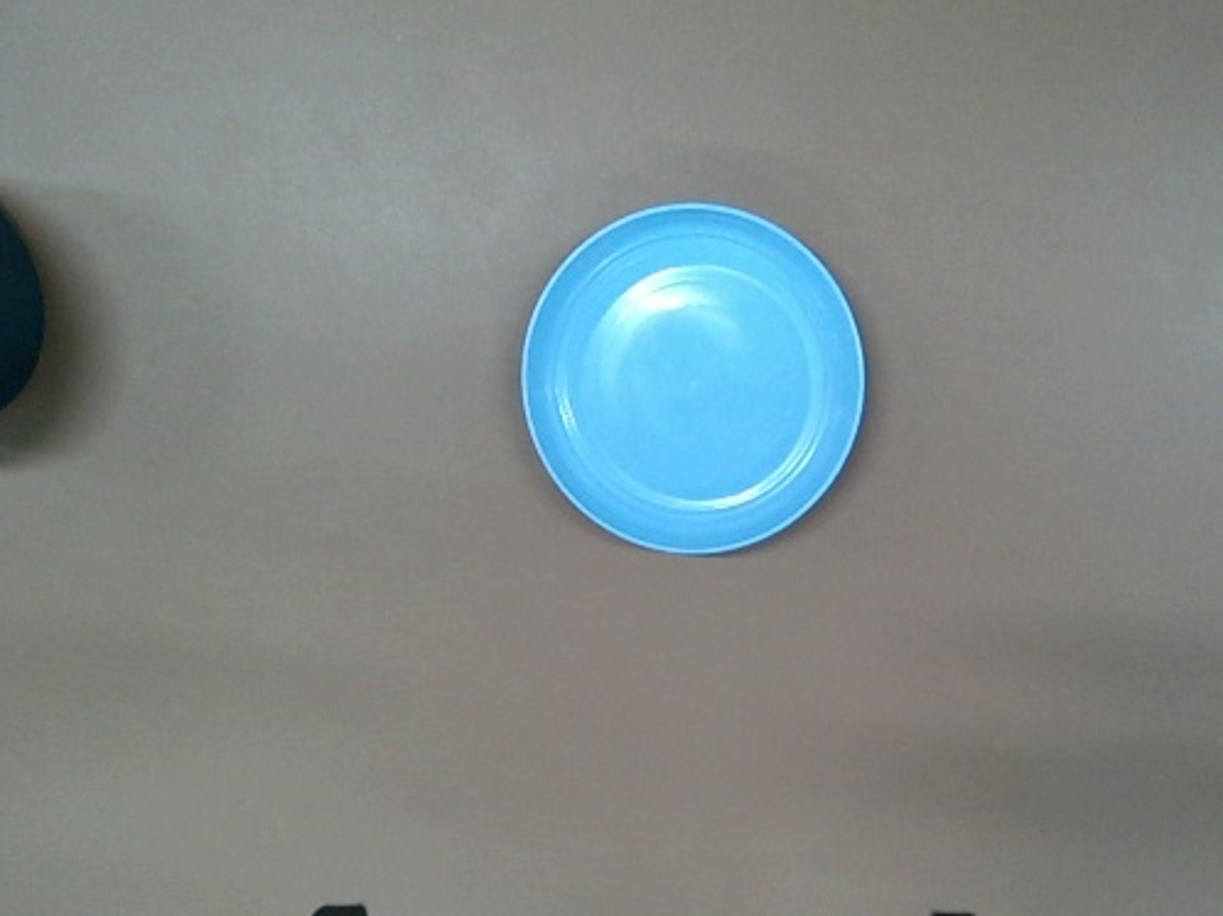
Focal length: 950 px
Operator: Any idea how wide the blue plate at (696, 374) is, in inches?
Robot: Around 7.8 inches, I'd say.
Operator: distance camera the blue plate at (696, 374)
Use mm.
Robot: The blue plate at (696, 374) sits about 558 millimeters away.
